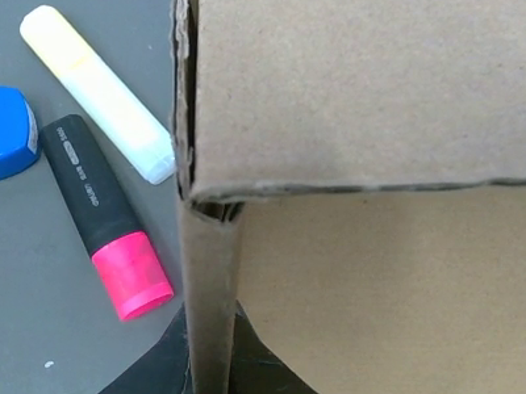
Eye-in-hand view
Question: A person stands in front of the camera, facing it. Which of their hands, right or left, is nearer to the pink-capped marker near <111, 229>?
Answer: right

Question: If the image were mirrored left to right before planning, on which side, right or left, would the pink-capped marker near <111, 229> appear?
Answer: right

